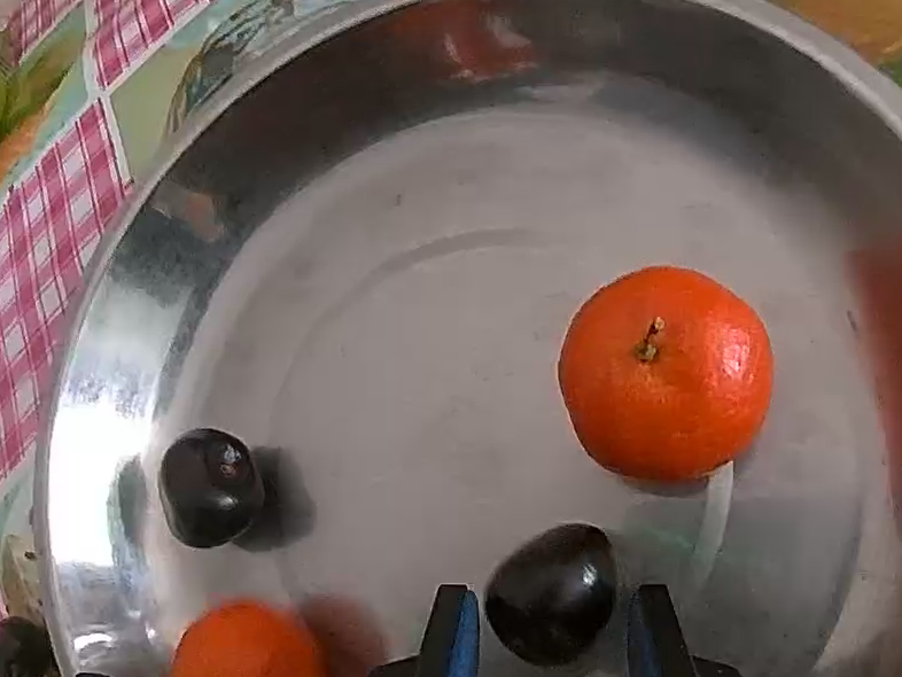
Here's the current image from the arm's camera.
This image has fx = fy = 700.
Asked which side of the dark plum the blurred mandarin located at x=245, y=676 is on, which answer would be the truth, right or left?
[A] left [B] right
Answer: A
If you tore the picture into two strips with a vertical tear separating the dark plum from the blurred mandarin located at x=245, y=676, which strip would the dark plum be on, the right or left strip?
[A] left [B] right
Answer: B
